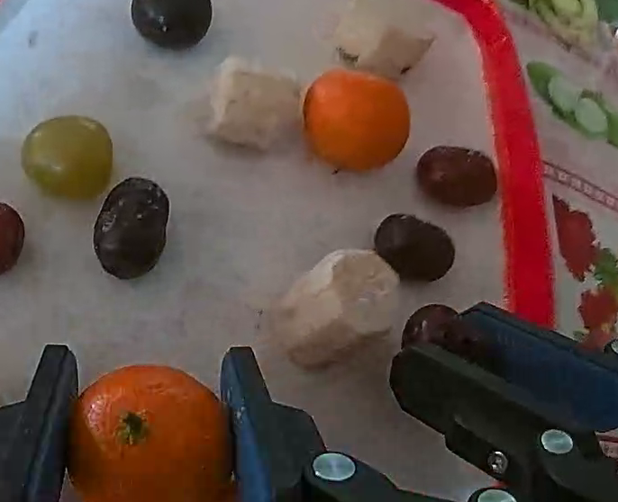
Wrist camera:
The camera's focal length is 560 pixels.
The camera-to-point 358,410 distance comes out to 15.1 cm.
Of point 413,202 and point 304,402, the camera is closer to point 304,402.
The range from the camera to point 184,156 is 16.7 cm.
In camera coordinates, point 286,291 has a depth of 16.0 cm.
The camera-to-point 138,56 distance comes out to 18.1 cm.
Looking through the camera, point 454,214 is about 20.1 cm away.
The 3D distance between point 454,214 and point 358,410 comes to 8.5 cm.
